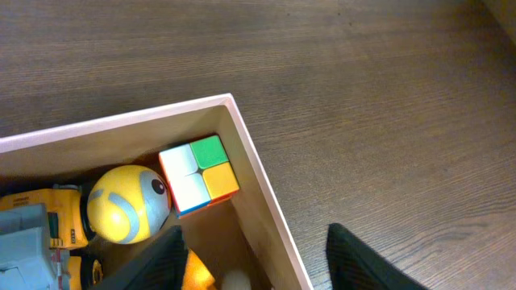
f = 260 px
How broad is the color cube, in centimeters? Return JSON.
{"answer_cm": 4.9}
Please work out how wide the yellow ball is. Give it in centimeters. Return JSON.
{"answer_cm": 5.4}
between the yellow ball and the color cube which is further from camera
Return JSON.
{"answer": "color cube"}
